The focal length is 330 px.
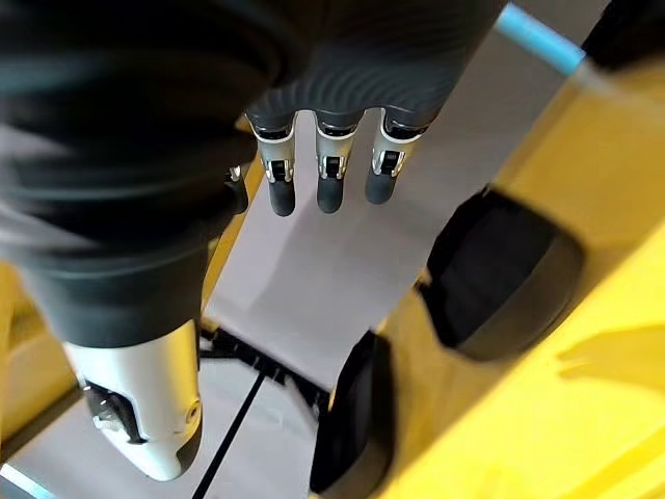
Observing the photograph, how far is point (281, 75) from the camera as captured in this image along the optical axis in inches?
2.52

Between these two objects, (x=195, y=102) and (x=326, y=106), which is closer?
(x=195, y=102)

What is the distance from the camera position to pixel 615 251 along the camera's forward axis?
0.17 metres

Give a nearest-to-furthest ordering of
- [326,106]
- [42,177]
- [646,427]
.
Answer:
1. [42,177]
2. [326,106]
3. [646,427]

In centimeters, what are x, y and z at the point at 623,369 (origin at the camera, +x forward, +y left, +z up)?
(15.8, -14.8, -5.0)

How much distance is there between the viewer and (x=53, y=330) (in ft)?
0.22

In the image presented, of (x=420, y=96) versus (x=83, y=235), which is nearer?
(x=83, y=235)

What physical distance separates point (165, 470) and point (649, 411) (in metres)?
0.21

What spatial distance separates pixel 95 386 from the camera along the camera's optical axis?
8.0 centimetres

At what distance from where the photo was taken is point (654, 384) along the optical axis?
0.478ft

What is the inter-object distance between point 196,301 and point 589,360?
0.657 feet

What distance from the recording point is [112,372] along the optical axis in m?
0.08

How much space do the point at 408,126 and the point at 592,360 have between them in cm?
15.7

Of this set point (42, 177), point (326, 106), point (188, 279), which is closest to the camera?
point (42, 177)

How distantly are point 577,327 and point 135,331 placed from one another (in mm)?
214

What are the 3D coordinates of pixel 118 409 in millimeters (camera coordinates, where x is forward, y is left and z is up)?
(85, 51, -37)

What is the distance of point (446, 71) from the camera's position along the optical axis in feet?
0.26

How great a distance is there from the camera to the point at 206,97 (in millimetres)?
52

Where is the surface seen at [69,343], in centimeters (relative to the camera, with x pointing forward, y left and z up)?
(7.0, 5.3, -1.7)

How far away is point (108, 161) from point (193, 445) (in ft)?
0.36

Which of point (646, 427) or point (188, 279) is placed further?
point (646, 427)

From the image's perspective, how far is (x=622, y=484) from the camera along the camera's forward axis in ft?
0.50
